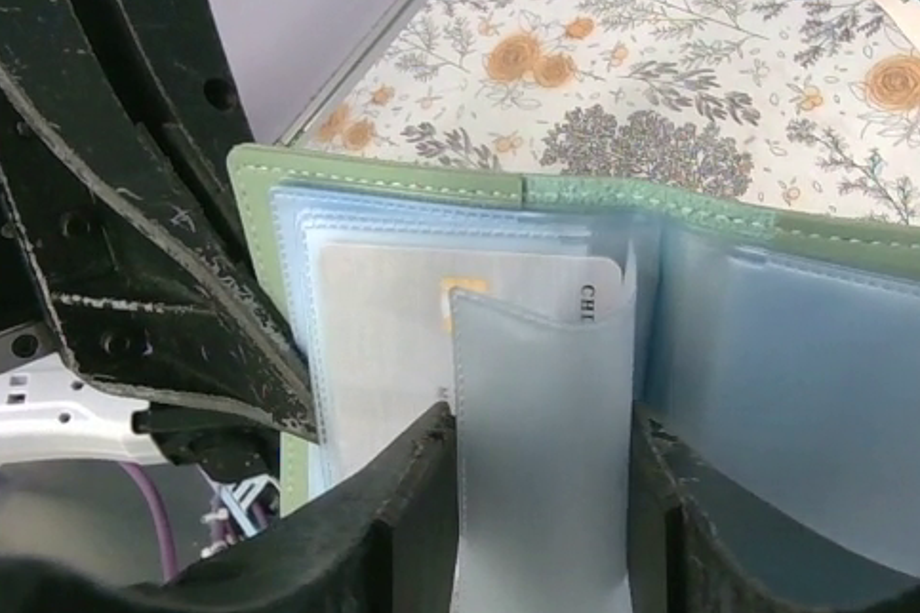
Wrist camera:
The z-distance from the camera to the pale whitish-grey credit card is 0.143 meters.
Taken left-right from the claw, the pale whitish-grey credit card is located 0.027 meters to the left.
